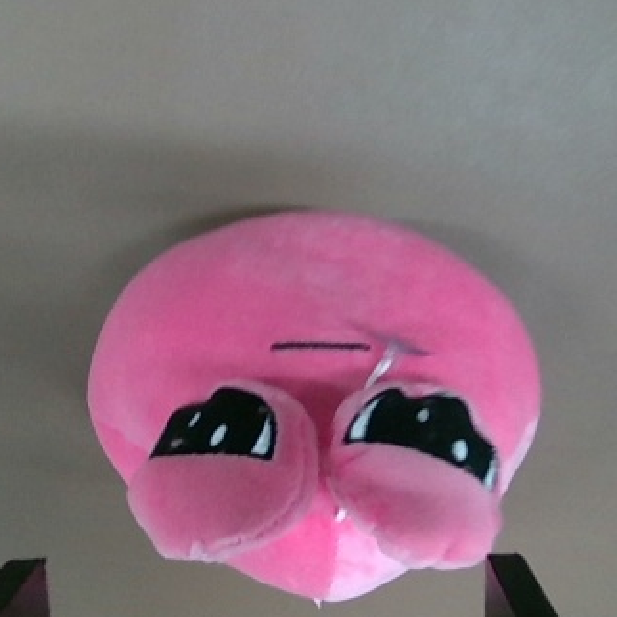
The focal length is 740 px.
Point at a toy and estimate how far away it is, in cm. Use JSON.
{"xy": [315, 393], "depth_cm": 23.9}
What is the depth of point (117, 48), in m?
0.348
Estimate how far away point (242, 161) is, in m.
0.359
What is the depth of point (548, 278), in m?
0.368
